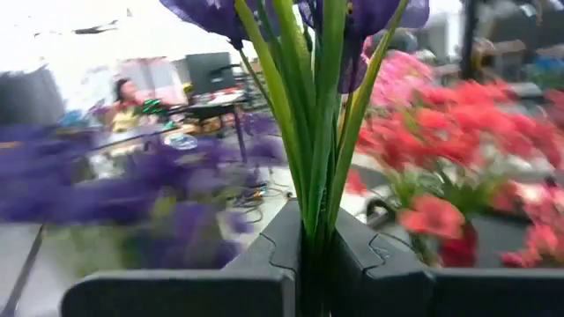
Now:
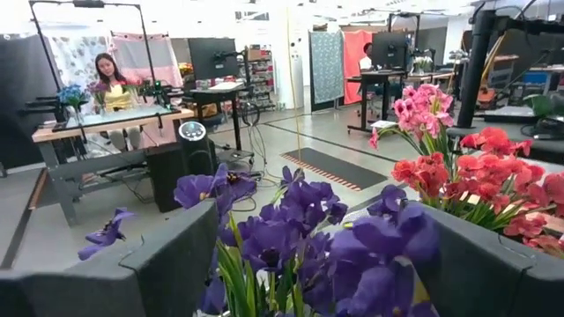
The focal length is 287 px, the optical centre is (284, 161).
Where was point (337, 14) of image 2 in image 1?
hidden
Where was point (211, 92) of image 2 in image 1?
[210, 106]
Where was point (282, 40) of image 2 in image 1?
hidden
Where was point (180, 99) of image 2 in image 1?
[182, 116]
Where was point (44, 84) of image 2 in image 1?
[47, 114]
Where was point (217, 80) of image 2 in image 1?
[216, 94]
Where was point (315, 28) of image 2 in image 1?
hidden
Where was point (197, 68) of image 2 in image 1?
[195, 83]
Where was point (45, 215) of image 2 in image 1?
[55, 240]
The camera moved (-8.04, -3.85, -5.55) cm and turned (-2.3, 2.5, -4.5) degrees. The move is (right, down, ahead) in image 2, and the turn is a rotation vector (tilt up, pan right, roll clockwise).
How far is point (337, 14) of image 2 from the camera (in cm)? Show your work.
In image 1: hidden, so can't triangulate
Estimated depth ≈ 493.0 cm
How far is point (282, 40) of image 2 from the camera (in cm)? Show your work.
In image 1: hidden, so can't triangulate
Estimated depth ≈ 541.0 cm
